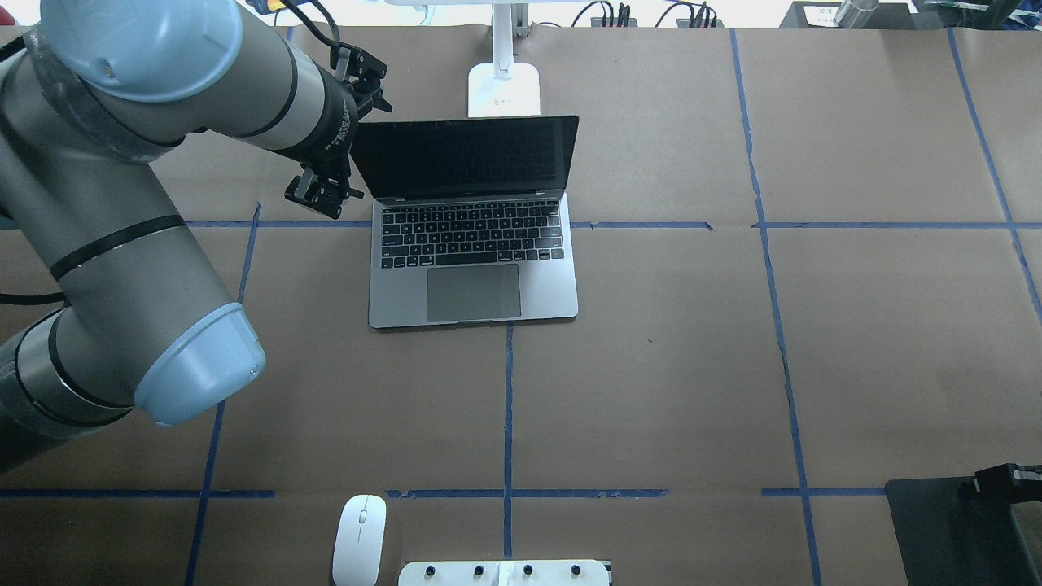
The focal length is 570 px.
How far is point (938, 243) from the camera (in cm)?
89.3
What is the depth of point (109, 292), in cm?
31.1
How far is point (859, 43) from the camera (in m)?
1.032
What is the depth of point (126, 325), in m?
0.314
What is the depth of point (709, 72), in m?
1.009
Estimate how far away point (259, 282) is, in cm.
85.8
